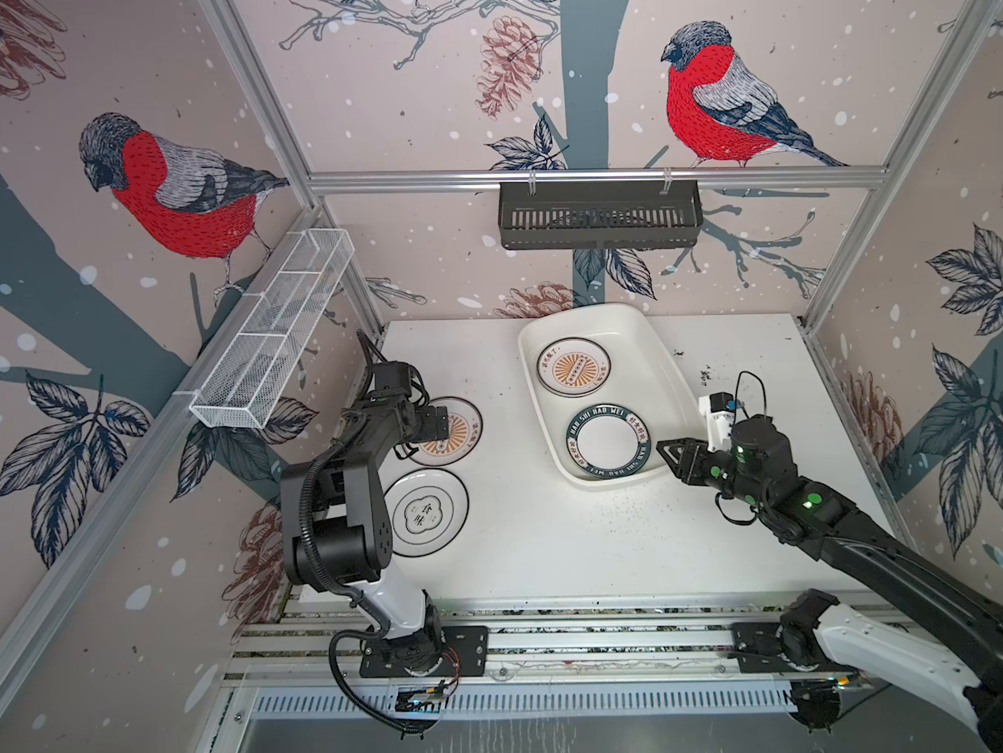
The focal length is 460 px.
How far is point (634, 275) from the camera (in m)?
1.178
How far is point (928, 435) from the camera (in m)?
0.853
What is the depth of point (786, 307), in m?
1.239
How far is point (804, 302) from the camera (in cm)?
122.4
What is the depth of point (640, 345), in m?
1.167
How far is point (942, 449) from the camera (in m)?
0.822
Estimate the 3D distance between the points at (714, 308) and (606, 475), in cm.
58.5
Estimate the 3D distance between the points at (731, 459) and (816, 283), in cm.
73.8
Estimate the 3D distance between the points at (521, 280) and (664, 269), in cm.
36.8
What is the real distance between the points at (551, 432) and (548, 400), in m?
0.085
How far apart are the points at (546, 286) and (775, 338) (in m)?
0.612
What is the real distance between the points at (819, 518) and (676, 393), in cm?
49.6
